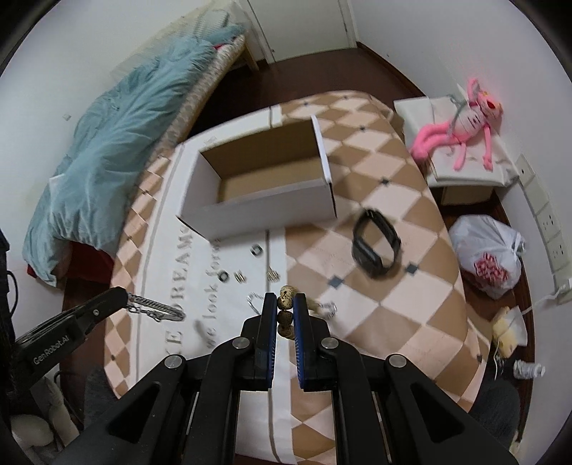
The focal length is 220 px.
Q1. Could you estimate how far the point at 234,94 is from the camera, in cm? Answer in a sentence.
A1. Along the camera's viewing axis, the point at 234,94 is 149.9 centimeters out.

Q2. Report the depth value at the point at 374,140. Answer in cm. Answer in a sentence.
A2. The z-distance from the camera to the point at 374,140 is 29.0 centimeters.

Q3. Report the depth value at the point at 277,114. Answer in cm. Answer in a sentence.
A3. The distance from the camera to the point at 277,114 is 39.3 centimeters.

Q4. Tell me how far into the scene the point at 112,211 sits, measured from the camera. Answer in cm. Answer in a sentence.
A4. Along the camera's viewing axis, the point at 112,211 is 37.2 centimeters out.

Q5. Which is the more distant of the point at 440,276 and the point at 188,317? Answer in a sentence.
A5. Between the point at 440,276 and the point at 188,317, the more distant from the lens is the point at 188,317.

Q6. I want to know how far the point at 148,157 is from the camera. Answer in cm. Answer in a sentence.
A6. Measured from the camera, the point at 148,157 is 50.5 centimeters away.

